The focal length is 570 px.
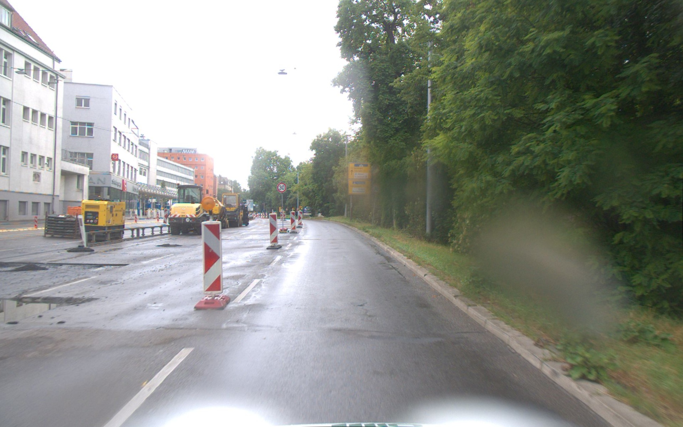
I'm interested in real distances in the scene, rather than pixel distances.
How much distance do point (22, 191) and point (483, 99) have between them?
49197mm

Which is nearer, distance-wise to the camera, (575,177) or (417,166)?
(575,177)

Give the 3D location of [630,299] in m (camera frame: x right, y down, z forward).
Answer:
(5.00, 1.50, 10.14)

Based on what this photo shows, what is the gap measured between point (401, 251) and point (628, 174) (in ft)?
26.6

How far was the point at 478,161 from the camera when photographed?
13.5 m

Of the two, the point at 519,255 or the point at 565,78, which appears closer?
the point at 565,78

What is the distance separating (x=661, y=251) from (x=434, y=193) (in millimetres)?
21588

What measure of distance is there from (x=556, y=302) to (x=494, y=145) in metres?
4.66

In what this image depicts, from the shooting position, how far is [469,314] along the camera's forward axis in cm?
822

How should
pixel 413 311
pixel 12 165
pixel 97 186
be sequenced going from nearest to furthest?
1. pixel 413 311
2. pixel 12 165
3. pixel 97 186

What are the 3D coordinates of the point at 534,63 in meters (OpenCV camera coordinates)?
(3.55, -2.65, 10.89)

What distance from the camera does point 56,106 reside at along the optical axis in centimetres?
5566

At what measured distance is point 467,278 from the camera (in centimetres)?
984

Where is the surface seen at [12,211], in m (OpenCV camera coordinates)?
(-28.01, 0.08, 48.04)

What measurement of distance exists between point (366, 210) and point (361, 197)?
2.94 metres

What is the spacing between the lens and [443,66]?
12105mm

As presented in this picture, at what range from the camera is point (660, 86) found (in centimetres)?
1128

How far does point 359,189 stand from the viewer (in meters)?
56.9

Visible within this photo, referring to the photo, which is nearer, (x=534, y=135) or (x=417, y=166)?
(x=534, y=135)

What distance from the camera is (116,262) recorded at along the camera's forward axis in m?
15.2

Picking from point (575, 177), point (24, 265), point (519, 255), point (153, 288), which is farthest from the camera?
point (519, 255)

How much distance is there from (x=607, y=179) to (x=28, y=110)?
52251 millimetres

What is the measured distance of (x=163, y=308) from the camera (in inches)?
331
